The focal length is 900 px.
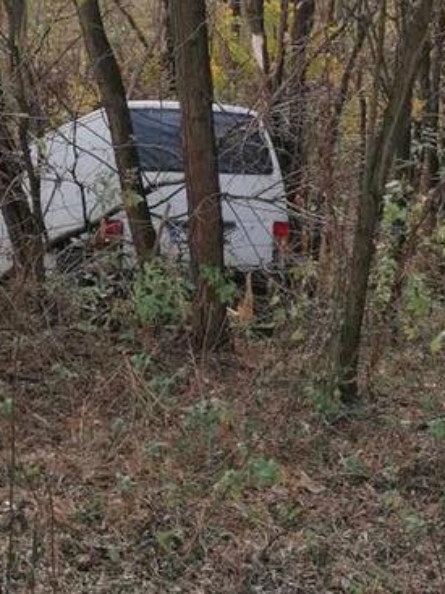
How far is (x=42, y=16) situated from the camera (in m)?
6.52

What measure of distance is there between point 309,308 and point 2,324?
78.9 inches

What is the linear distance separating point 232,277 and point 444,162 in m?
4.14

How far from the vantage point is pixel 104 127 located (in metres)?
6.65

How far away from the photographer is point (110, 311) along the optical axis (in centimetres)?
604

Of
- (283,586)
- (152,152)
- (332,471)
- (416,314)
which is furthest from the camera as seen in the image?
(152,152)

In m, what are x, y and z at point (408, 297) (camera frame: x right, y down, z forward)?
(1.15, -0.02, 5.80)

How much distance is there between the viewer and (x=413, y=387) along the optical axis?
5914 mm

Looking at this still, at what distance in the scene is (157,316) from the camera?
19.6 ft

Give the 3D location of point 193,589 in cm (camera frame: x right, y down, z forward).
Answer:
(-12, 112, 376)

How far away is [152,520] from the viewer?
415cm

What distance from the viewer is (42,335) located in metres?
5.70

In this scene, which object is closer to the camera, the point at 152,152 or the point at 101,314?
the point at 101,314

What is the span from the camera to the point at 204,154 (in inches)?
230

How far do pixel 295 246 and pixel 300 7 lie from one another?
6.54 ft

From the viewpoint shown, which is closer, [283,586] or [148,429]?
[283,586]

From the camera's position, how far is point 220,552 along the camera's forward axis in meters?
4.00

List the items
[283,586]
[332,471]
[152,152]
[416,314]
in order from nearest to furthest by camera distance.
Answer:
[283,586]
[332,471]
[416,314]
[152,152]

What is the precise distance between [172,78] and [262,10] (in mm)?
2207

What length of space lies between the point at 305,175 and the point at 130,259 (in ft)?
4.59

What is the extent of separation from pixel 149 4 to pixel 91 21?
209cm

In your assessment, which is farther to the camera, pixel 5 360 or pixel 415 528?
pixel 5 360

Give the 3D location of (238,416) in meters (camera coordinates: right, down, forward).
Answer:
(0.08, 0.64, 5.14)
